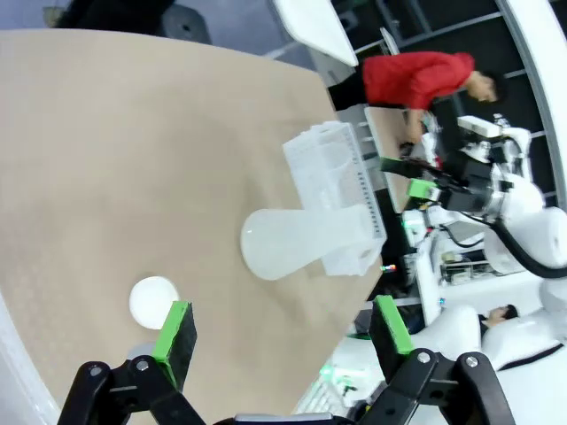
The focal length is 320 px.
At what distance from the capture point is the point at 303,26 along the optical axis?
86.1 centimetres

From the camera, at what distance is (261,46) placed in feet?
7.606

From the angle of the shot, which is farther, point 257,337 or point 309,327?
point 309,327

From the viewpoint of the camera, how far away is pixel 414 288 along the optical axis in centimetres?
208.9

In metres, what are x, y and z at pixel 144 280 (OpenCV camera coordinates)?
(-0.134, 0.061, 0.290)

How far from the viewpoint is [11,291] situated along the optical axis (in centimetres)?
18.5

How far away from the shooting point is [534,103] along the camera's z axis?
9.825ft

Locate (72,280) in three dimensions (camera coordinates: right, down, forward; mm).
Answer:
(-184, 54, 236)

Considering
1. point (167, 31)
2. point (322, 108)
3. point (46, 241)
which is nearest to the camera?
point (46, 241)

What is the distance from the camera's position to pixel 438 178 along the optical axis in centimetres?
40.7

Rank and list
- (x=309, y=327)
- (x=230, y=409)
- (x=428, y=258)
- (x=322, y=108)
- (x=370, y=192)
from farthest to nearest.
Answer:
(x=428, y=258)
(x=322, y=108)
(x=370, y=192)
(x=309, y=327)
(x=230, y=409)

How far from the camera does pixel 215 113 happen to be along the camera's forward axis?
44.4cm

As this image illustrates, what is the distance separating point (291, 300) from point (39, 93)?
445mm

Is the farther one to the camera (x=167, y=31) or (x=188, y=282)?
(x=167, y=31)

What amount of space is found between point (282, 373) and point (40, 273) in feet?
1.172

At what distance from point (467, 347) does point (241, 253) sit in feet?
1.940

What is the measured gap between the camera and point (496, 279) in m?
3.787

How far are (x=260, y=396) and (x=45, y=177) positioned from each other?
1.218 feet

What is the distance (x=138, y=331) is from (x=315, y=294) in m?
0.350

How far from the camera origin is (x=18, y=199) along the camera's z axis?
205mm

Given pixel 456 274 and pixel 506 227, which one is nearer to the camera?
pixel 506 227

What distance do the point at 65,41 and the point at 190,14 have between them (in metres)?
1.092

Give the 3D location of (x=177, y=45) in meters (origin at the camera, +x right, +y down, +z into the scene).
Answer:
(-0.152, -0.251, 0.403)
